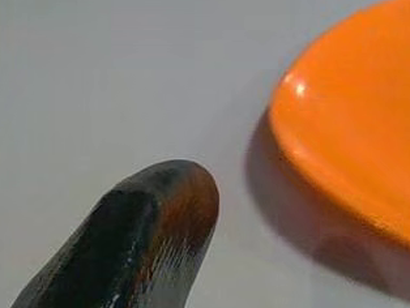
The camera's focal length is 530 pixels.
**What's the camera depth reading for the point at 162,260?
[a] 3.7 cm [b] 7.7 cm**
[b]

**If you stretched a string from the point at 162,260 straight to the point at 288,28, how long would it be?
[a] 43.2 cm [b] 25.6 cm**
[b]

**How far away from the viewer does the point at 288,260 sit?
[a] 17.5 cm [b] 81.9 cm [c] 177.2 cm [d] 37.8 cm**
[a]

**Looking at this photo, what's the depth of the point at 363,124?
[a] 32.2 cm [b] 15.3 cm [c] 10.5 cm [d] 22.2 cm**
[d]

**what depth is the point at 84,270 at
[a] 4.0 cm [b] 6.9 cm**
[b]

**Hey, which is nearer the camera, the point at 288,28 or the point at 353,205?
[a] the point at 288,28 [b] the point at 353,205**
[b]

